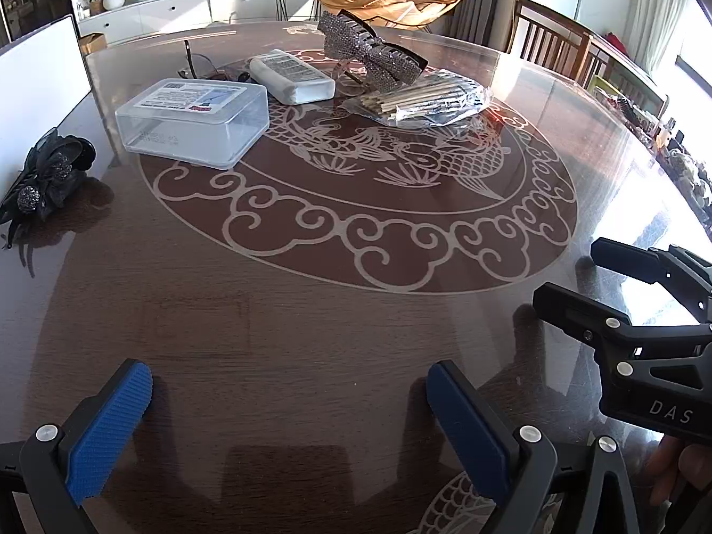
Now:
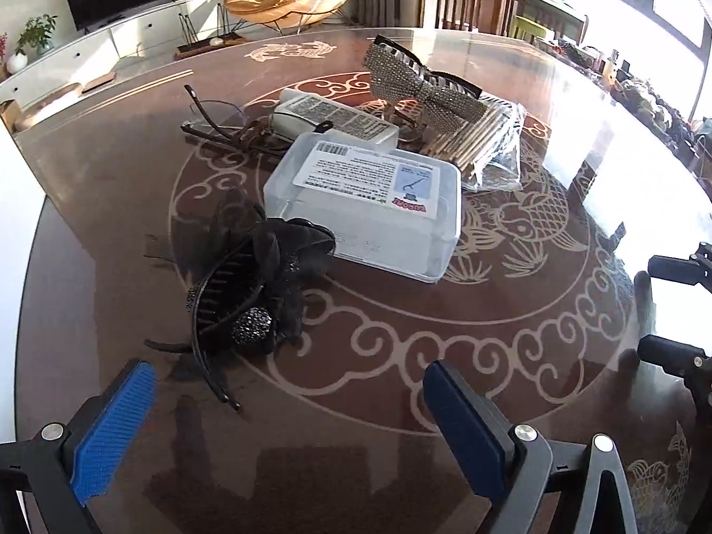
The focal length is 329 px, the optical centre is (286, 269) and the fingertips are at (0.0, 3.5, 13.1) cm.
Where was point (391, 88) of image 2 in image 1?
[338, 48]
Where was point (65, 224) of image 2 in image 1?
[102, 129]
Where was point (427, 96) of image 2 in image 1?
[364, 55]
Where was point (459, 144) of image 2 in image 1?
[392, 95]
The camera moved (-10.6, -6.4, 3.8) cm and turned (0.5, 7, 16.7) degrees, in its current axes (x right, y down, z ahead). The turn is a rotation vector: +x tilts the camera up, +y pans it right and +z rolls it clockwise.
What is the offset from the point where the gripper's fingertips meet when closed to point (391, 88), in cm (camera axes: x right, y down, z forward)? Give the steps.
Same point in image 1: (338, 48)
Lens distortion: too large to triangulate
Depth ≈ 17.8 cm
Right of the camera ≈ 6.6 cm
Down from the camera ≈ -11.5 cm
Offset = (right, down, depth) − fingertips = (6.6, -11.5, 17.8) − (0.0, 3.5, 13.1) = (6.6, -15.0, 4.7) cm
Would closing now pinch that exact spot? no
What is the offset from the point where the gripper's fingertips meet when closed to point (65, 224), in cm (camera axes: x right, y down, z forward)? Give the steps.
Same point in image 1: (102, 129)
Lens distortion: too large to triangulate
Depth ≈ 19.9 cm
Right of the camera ≈ -16.2 cm
Down from the camera ≈ -3.3 cm
Offset = (right, down, depth) − fingertips = (-16.2, -3.3, 19.9) − (0.0, 3.5, 13.1) = (-16.2, -6.8, 6.8) cm
Would closing now pinch that exact spot? no
